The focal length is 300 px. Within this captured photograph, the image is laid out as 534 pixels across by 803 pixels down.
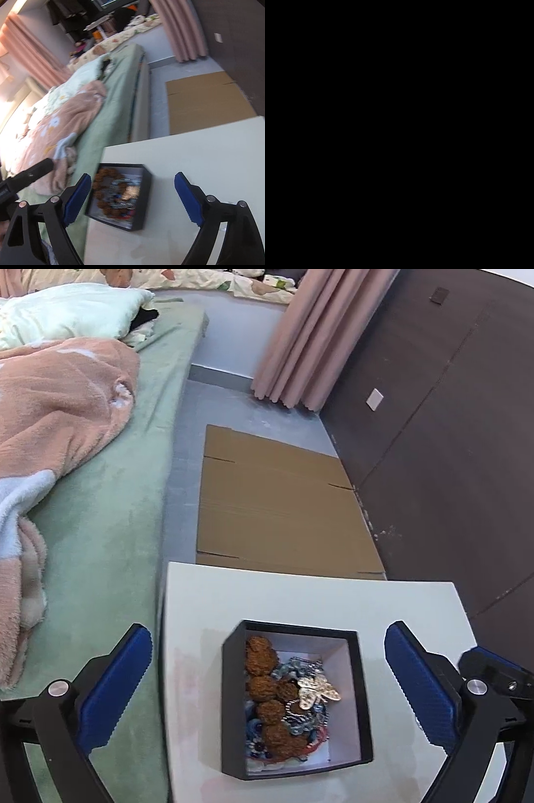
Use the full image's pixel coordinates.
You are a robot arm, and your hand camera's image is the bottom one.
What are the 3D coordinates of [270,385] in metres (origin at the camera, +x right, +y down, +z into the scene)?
(0.019, -0.781, 1.422)

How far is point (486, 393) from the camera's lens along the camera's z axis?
0.68m

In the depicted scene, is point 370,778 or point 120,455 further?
point 120,455

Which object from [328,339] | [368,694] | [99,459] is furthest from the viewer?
[328,339]

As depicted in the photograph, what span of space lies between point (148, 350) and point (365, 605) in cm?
71.1

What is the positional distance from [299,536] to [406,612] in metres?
0.67

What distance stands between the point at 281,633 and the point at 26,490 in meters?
0.25

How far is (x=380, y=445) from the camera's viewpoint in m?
1.18

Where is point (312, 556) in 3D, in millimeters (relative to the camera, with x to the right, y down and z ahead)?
(151, 66, 978)

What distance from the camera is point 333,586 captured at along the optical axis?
13.34 inches

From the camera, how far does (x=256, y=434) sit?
4.363 ft

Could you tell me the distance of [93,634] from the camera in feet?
0.69

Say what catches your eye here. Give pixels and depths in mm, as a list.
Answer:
- gold butterfly brooch (318,689): 229 mm
- bed (95,532): 269 mm
- white table (315,601): 318 mm
- black jewelry box (355,699): 210 mm
- dark panelled wall (511,425): 603 mm

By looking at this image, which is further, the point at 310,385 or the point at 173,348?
the point at 310,385

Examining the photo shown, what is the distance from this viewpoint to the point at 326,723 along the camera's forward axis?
231mm

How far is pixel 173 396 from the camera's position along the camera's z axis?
1.638 feet

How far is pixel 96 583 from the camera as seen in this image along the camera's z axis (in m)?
0.24

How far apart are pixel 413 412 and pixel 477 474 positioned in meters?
0.40
